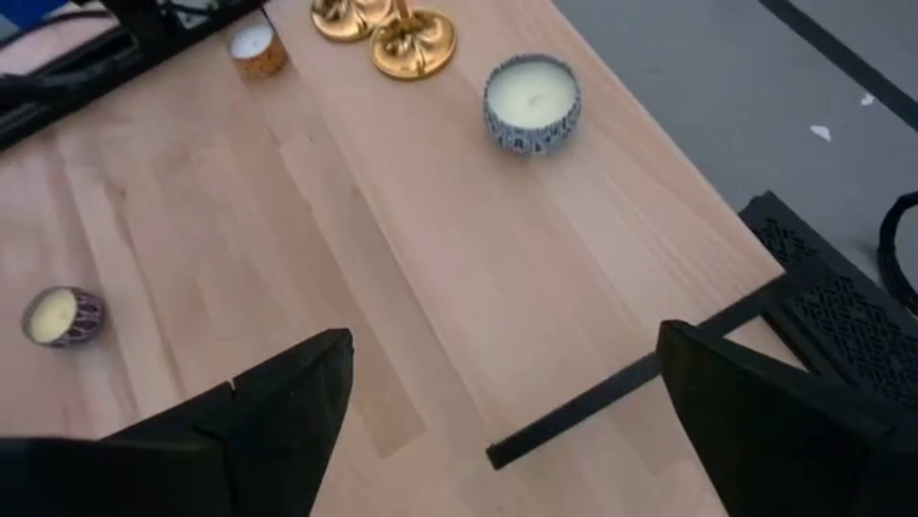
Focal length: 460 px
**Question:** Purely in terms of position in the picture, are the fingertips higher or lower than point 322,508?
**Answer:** higher

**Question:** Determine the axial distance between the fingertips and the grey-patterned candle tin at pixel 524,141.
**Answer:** about 19.6 cm

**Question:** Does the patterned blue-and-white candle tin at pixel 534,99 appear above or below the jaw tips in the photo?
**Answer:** above

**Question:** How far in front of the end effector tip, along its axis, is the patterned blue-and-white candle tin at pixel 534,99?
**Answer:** about 21.0 cm

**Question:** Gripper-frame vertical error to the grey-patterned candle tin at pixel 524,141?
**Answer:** 2.5 cm up

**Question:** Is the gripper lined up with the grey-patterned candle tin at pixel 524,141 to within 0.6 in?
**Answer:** no

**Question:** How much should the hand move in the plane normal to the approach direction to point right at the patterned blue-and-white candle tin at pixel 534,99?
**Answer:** 3.4 cm to the right, 4.9 cm up

